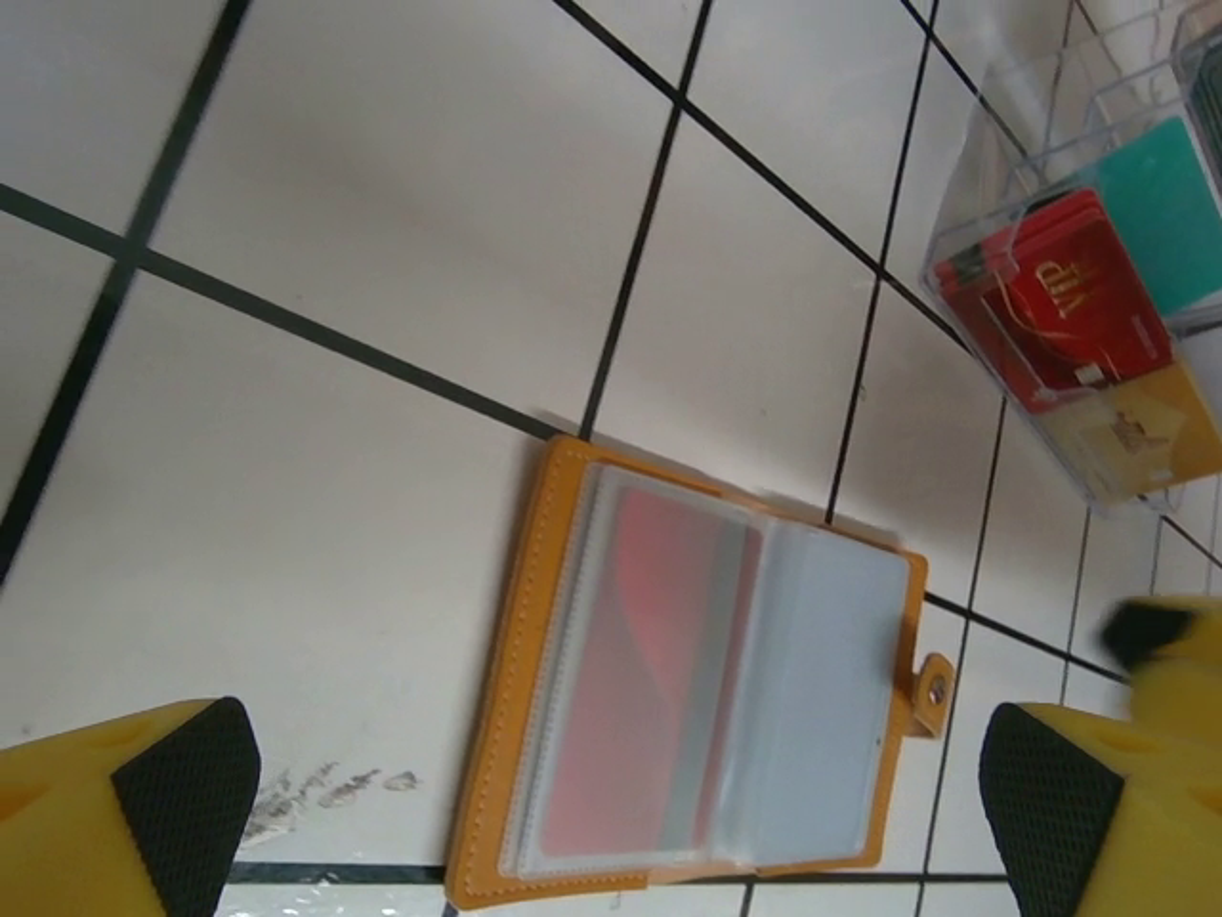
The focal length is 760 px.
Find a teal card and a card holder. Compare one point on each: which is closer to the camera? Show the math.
Teal card: at (1167, 201), depth ~ 25.5 cm
Card holder: at (709, 709), depth ~ 19.7 cm
Comparison: 19.7 < 25.5
Closer to the camera: card holder
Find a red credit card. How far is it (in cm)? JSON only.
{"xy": [640, 688], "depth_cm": 18.3}
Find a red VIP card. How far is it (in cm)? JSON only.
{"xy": [1058, 295], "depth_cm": 27.3}
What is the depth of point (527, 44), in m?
0.174
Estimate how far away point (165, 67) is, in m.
0.130
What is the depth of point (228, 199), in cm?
13.6
